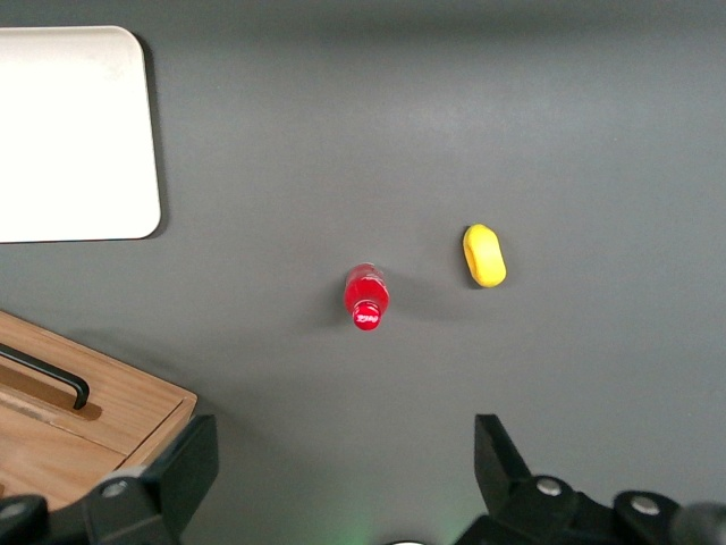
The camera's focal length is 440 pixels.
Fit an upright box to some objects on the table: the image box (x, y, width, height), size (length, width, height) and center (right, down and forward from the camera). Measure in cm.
red bottle: [344, 263, 45, 67], [5.0, 4.6, 16.4], [0.3, 2.3, 53.9] cm
yellow object: [463, 224, 43, 63], [8.0, 4.3, 5.1], [16.0, -2.5, 59.1] cm

